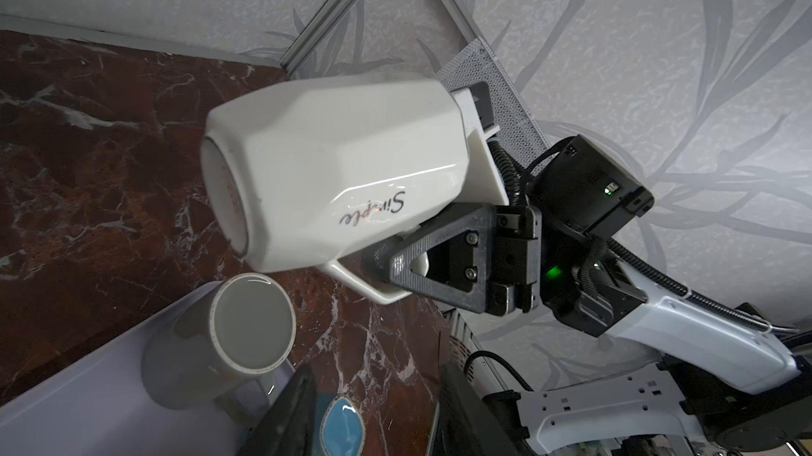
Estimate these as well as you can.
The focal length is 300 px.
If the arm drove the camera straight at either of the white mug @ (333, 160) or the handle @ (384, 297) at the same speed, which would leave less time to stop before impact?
the white mug

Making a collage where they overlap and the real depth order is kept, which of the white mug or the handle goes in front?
the white mug

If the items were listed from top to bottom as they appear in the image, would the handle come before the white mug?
no

